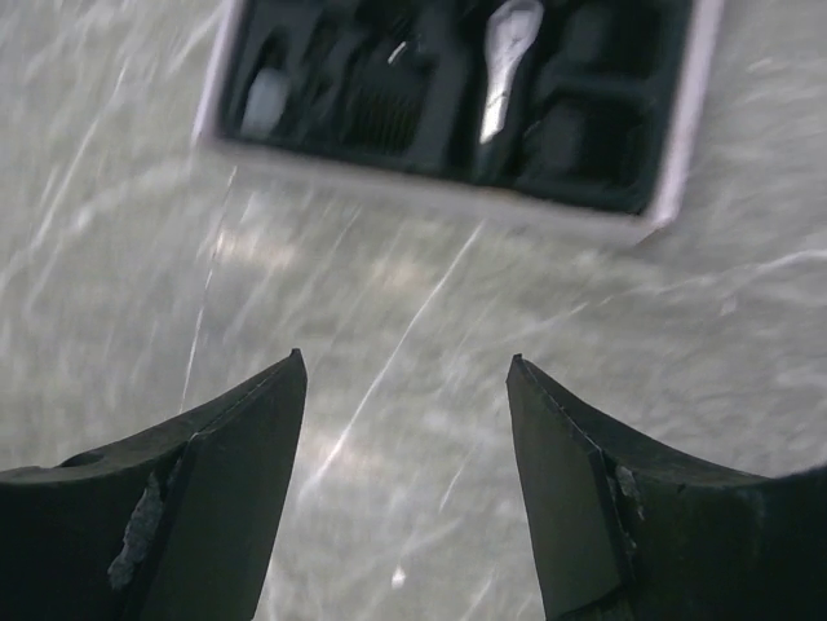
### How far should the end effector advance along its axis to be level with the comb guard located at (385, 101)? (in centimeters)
Approx. 20.0 centimeters.

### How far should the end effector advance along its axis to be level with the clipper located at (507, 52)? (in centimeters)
Approx. 21.5 centimeters.

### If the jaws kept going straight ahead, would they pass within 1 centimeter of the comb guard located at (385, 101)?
no

